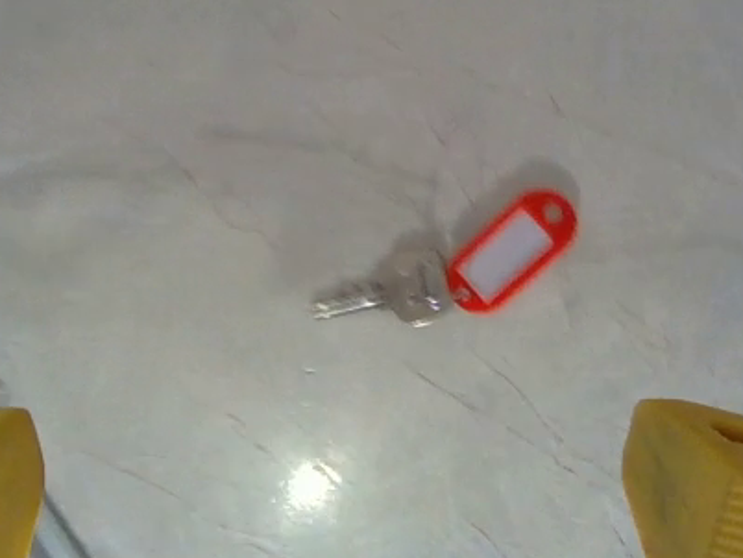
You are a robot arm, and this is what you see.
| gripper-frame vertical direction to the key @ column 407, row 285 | down |
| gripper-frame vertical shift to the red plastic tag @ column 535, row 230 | down 0.05 metres |
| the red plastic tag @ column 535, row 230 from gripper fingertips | 0.16 metres |
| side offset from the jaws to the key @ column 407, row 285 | right 0.03 metres |
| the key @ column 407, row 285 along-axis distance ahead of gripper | 0.14 metres |
